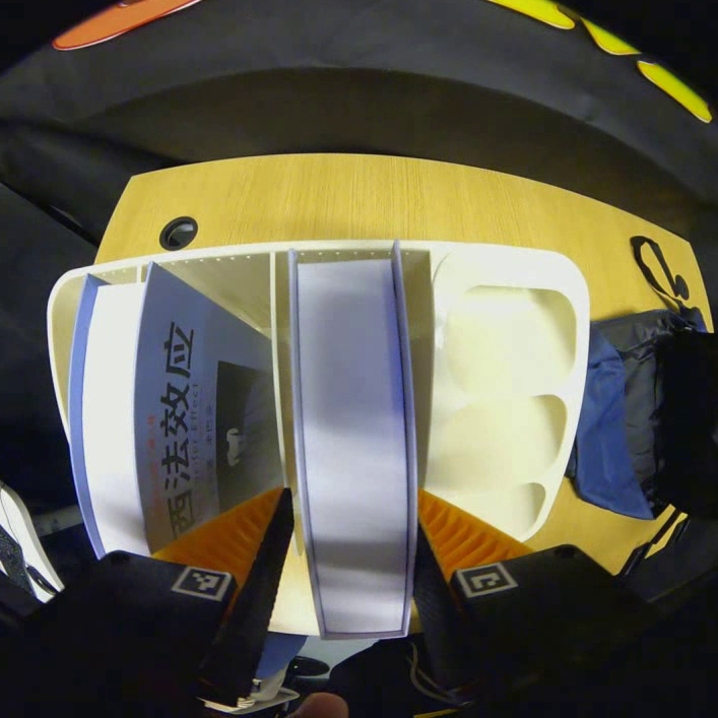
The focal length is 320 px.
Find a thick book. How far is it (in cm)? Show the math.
Location: (353, 435)
Edges: (294, 445), (415, 438)
Size in pixels = sqrt((415 - 294)**2 + (445 - 438)**2) = 121 px
Actual size ~ 4.0 cm
Depth = focal length * actual size / size in pixels = 320 * 4.0 / 121 = 10.6 cm
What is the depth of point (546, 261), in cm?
14.1
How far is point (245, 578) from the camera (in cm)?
6.8
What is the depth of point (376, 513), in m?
0.096
